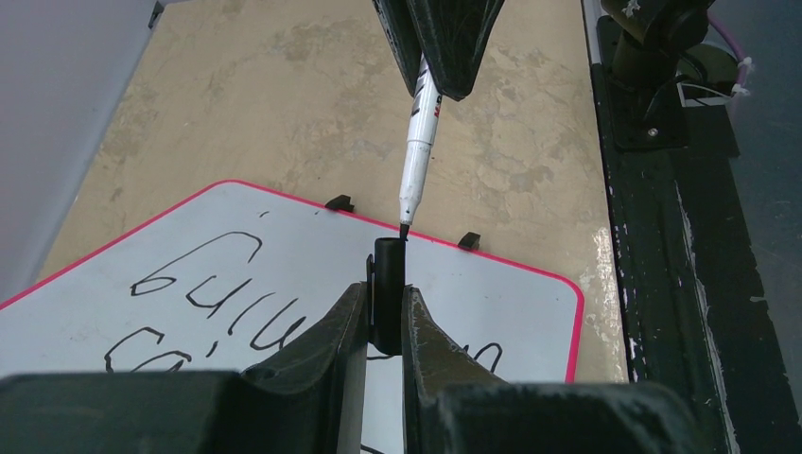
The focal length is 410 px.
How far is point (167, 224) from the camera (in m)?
0.411
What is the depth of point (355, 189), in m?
0.486
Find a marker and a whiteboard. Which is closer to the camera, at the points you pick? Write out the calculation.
Marker: at (425, 115), depth ~ 14.3 cm
Whiteboard: at (199, 292), depth ~ 33.6 cm
Compare the depths: 14.3 < 33.6
Closer: marker
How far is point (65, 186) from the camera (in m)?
0.589
